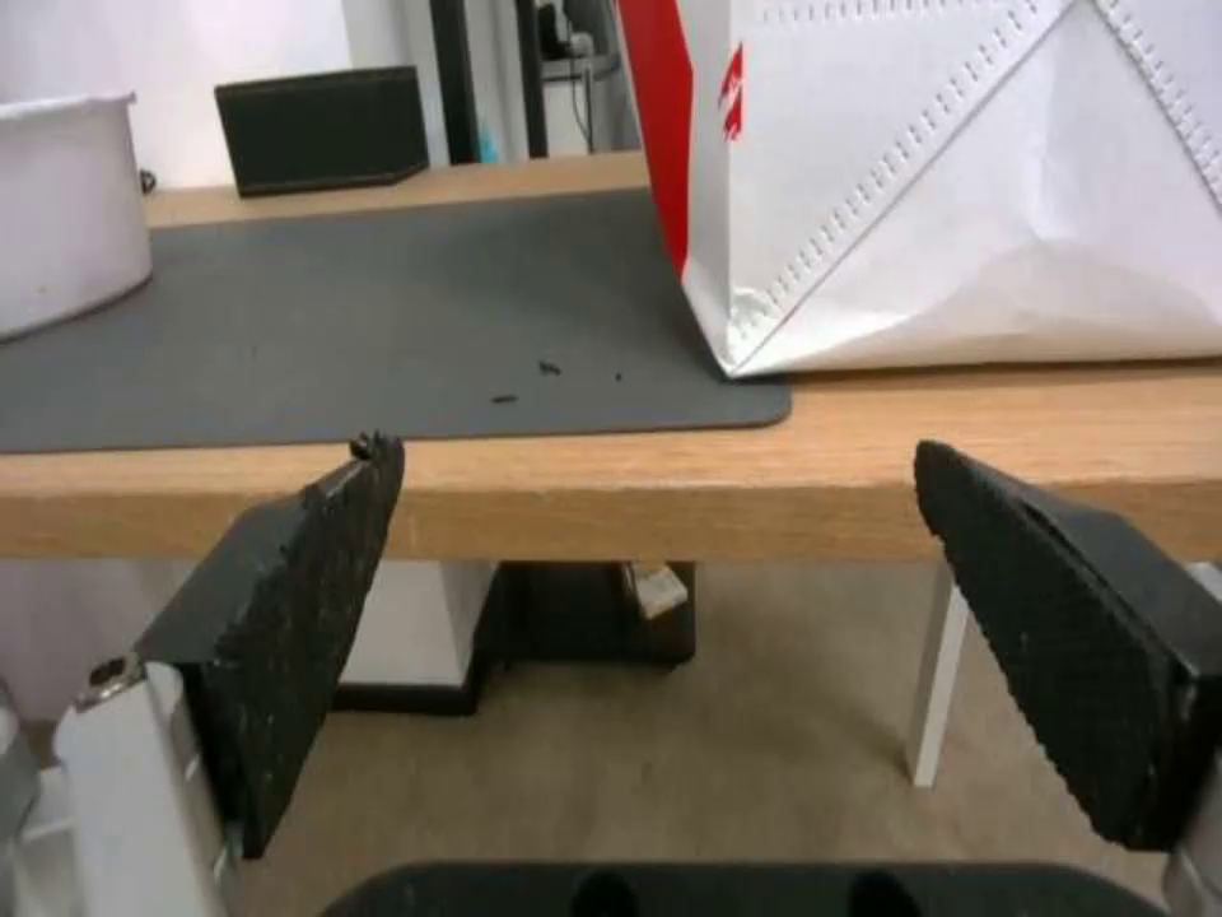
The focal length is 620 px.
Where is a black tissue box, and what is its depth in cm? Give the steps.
Pixel: (345, 129)
Edges: (227, 143), (423, 121)
Size in the image = √((423 − 227)² + (143 − 121)²) = 197 px
Actual size ≈ 23.2 cm
Depth = focal length × actual size ÷ size in the image = 620 × 23.2 ÷ 197 = 73.0 cm
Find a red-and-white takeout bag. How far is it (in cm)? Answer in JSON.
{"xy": [901, 182], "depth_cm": 21.7}
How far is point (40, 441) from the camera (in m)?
0.28
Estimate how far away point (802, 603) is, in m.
1.39
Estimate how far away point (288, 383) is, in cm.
30.5
